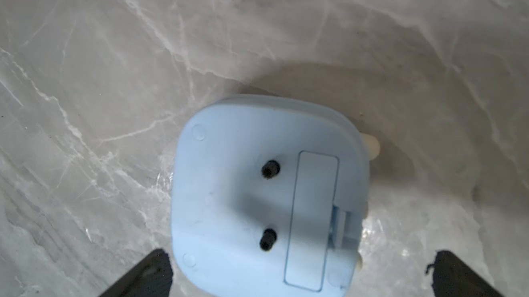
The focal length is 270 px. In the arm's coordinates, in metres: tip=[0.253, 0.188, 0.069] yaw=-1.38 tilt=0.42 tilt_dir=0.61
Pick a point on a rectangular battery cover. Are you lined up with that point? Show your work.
Rectangular battery cover: pixel (318, 166)
Where the gripper would land: (310, 233)
Offset right in the image: about 0.003 m
Offset up in the image: about 0.028 m
Image right, in the arm's axes = (cos(yaw), sin(yaw)) = (cos(-1.38), sin(-1.38)) = (0.190, -0.982)
Image up, in the arm's axes = (-sin(yaw), cos(yaw)) = (0.982, 0.190)
Move = offset right * image right + offset up * image up = 0.003 * (0.190, -0.982) + 0.028 * (0.982, 0.190) = (0.028, 0.002) m
Target = tip + move = (0.253, 0.188) + (0.028, 0.002) = (0.281, 0.190) m
Length of the move = sqrt(0.028^2 + 0.002^2) = 0.028 m
Lined up (within 0.02 m)? 0.028 >= 0.02, so no
